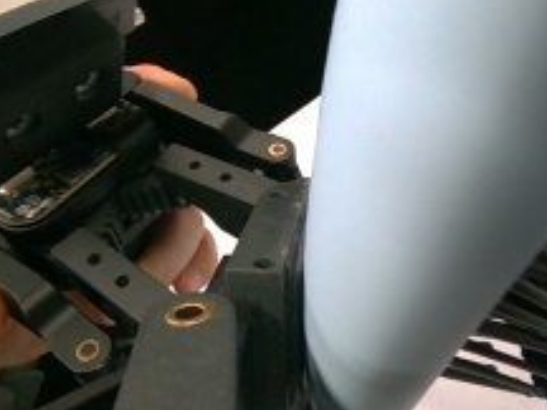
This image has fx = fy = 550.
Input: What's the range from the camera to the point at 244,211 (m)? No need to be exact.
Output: 0.15
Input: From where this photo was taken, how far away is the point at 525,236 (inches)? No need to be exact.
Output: 2
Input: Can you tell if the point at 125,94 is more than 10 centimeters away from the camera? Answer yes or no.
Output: Yes.
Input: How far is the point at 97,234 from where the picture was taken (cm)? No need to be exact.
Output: 15
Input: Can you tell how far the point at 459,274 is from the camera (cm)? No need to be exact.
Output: 5
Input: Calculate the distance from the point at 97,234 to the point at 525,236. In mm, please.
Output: 127
